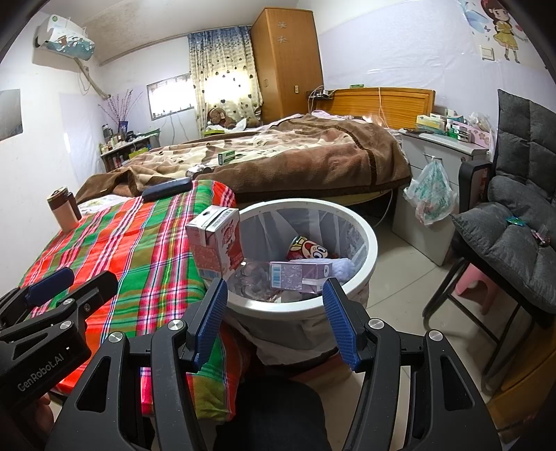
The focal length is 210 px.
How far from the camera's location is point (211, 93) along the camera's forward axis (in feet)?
7.566

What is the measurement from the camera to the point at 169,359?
55 millimetres

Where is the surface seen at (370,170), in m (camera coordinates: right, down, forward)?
(0.437, -0.264, 0.854)

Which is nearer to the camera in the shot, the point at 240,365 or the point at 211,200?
the point at 240,365

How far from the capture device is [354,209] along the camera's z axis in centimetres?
98.5

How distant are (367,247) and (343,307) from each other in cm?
19.8

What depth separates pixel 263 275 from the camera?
284 mm

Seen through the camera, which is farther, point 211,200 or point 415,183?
point 415,183

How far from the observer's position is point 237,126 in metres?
2.438

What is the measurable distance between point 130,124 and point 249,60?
70.70 inches

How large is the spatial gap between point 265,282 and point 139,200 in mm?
472

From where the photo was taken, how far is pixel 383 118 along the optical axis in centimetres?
122.8

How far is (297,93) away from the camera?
6.359ft

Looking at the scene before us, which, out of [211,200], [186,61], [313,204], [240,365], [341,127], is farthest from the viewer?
[186,61]

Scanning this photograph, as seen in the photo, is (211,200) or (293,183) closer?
(211,200)

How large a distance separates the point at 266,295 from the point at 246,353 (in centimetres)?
8.6

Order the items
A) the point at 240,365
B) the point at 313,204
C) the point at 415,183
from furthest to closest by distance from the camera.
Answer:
the point at 415,183
the point at 313,204
the point at 240,365

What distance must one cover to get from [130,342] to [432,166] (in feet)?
3.270

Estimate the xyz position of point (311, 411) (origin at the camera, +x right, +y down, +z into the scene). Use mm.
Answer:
(55, 259, 220)

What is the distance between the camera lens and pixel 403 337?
66mm

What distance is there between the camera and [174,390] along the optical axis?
0.140 ft

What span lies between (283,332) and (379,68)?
183.4 centimetres

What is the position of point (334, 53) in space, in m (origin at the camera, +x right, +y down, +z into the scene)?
(0.624, -1.772, 1.523)
